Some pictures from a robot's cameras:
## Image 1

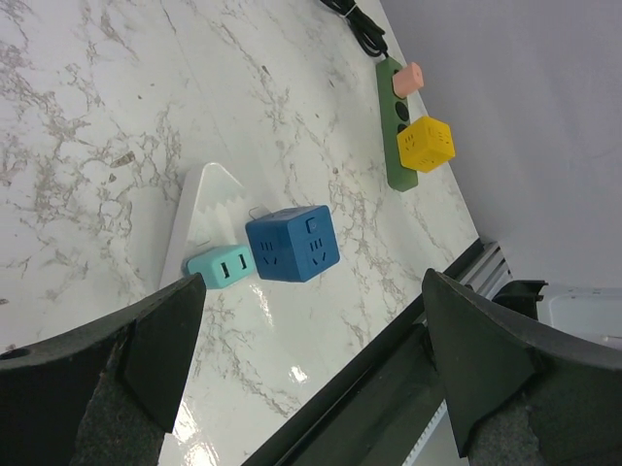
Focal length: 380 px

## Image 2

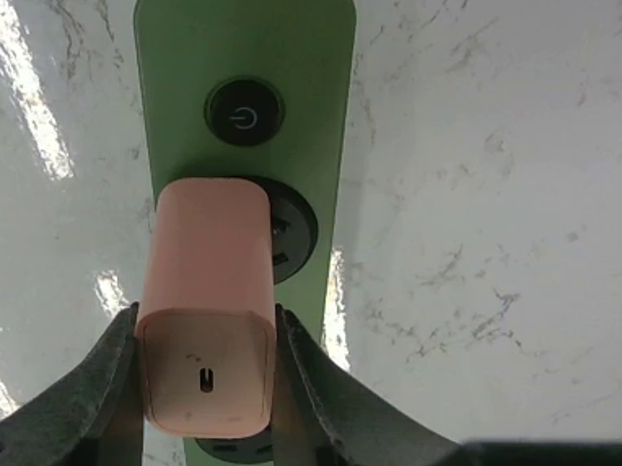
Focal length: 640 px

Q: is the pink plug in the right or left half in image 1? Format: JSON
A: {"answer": "right"}
